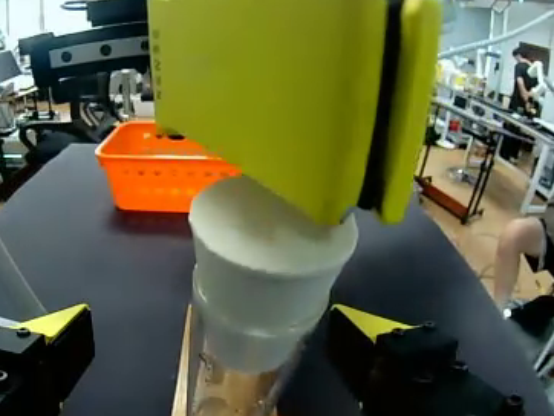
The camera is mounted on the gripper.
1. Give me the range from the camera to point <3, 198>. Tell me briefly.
Its depth is about 159.1 cm.
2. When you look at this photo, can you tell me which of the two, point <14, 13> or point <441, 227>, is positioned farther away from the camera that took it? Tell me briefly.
Point <14, 13>, it's more distant.
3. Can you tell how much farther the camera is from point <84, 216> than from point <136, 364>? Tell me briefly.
Something like 15.8 cm.
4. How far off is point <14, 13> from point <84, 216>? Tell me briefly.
It's about 632.1 cm.
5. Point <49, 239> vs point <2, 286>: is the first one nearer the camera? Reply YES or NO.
NO.
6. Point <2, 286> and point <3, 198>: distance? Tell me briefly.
Best guess: 215.1 cm.
